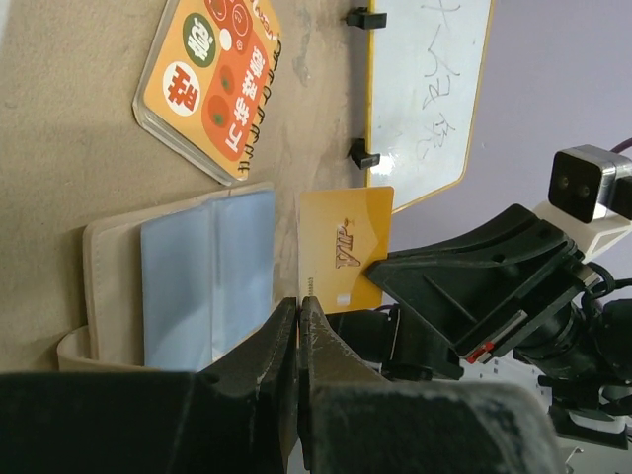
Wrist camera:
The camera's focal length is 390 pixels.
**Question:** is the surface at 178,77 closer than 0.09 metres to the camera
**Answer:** No

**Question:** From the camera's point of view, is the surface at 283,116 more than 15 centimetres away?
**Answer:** Yes

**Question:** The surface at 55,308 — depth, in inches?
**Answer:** ~5.3 inches

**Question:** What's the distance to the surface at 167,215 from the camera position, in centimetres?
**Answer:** ~17.2 centimetres

